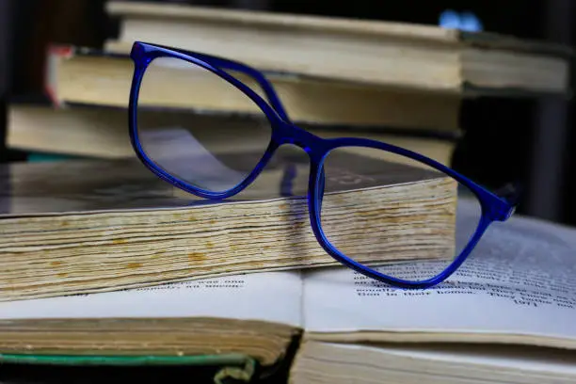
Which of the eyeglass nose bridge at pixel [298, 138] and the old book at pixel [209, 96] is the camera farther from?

old book

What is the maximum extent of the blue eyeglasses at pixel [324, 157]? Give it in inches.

5.2

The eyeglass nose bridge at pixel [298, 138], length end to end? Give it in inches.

0.7

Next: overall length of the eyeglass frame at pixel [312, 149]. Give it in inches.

5.2

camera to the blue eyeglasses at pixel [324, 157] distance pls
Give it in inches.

13.5

